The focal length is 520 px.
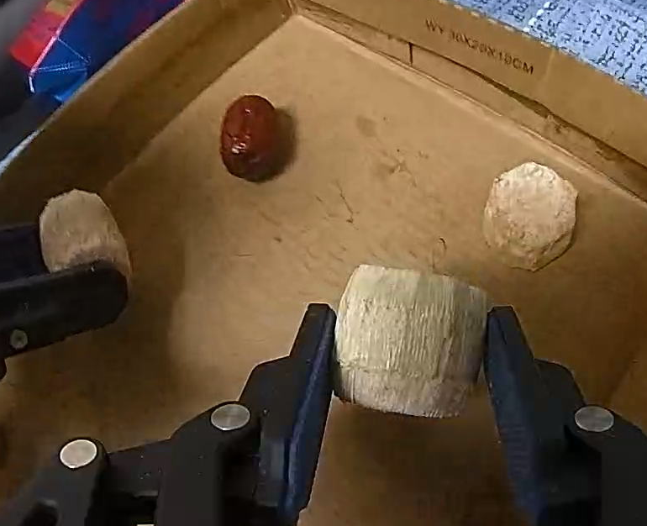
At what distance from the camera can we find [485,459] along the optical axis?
12.9 cm

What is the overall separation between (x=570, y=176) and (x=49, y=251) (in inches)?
6.66

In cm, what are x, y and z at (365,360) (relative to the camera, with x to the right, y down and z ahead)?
(0.8, 2.0, 10.6)

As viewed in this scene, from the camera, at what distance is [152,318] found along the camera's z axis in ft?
0.550

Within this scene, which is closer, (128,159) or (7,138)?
(128,159)

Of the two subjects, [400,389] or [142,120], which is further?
[142,120]

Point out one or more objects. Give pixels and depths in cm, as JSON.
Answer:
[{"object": "box", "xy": [498, 65], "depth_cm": 15.1}]

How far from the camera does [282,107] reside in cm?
19.3

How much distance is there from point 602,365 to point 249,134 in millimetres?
132

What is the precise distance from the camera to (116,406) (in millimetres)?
157

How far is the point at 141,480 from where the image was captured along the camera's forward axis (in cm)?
7.6

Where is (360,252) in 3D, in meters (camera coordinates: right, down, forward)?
(0.012, -0.003, 0.161)

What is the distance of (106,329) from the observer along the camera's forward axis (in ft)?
0.556

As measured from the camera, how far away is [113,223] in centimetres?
14.9

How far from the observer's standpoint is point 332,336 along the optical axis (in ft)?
0.369

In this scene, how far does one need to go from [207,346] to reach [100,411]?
4.6 cm

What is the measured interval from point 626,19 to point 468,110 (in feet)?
0.261

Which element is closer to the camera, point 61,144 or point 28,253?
point 28,253
